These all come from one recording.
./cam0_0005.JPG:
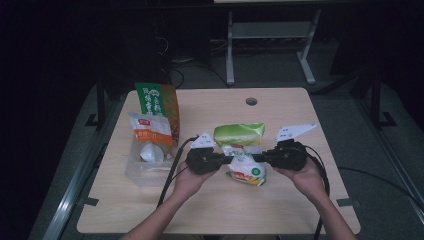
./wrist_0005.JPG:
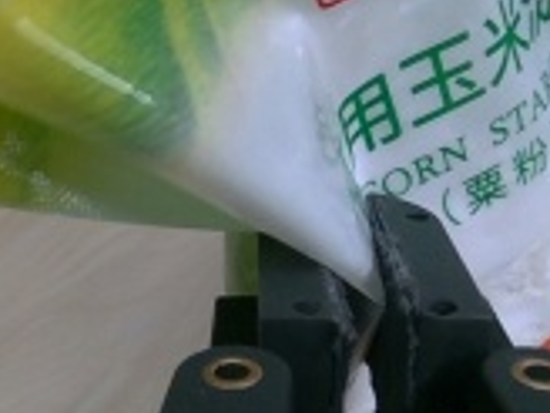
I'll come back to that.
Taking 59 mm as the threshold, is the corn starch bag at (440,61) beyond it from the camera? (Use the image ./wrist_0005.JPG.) Yes.
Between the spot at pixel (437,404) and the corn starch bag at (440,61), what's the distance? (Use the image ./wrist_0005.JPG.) 46 mm.
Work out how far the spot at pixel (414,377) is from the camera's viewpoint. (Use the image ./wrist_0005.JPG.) 80 mm.
